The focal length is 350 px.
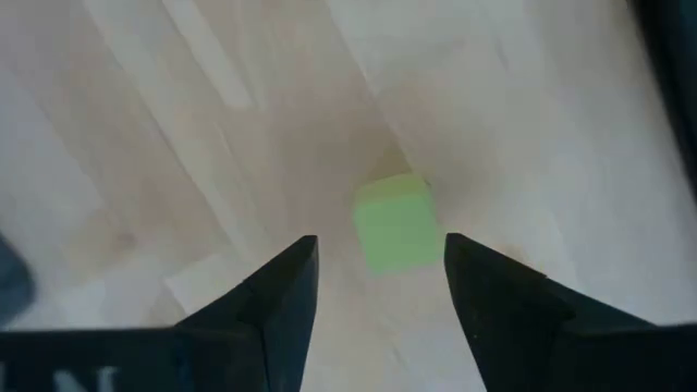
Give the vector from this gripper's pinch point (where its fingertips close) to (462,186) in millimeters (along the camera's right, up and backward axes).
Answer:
(43, 23, -51)

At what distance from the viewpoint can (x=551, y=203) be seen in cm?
15.8

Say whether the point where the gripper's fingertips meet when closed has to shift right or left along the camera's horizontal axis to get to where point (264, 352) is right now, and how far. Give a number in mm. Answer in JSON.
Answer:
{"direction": "left", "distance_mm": 25}

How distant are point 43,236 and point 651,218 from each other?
303 mm

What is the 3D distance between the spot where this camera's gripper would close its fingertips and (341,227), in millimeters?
63

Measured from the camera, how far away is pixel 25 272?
0.629 feet

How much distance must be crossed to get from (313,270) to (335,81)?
9.1 cm

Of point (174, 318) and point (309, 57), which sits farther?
point (174, 318)

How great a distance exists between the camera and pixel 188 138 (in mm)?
167

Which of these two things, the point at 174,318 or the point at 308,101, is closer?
the point at 308,101

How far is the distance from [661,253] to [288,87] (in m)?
0.186

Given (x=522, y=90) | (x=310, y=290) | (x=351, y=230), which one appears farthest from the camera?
(x=351, y=230)

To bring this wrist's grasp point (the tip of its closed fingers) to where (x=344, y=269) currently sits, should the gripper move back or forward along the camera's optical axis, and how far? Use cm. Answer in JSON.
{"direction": "forward", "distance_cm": 6.7}

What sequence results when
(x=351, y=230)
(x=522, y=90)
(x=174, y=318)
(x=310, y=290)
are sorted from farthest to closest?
(x=174, y=318) → (x=351, y=230) → (x=522, y=90) → (x=310, y=290)

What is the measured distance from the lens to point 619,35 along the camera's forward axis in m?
0.139

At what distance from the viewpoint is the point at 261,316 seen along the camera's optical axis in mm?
62

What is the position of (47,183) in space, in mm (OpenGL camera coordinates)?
(-154, 6, -180)

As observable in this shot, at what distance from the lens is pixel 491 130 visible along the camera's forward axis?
15.3 centimetres

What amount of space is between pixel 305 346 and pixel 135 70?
0.483 feet

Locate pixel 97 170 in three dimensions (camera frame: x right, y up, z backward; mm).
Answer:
(-125, 13, -175)

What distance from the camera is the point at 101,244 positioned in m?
0.187

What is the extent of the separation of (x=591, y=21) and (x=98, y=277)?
0.266 metres

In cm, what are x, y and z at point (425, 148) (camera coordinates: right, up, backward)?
(3.6, 2.1, -15.8)

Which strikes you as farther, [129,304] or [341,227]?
[129,304]

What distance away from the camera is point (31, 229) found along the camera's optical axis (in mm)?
188

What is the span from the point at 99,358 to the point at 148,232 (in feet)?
0.546

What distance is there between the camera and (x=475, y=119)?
0.152 metres
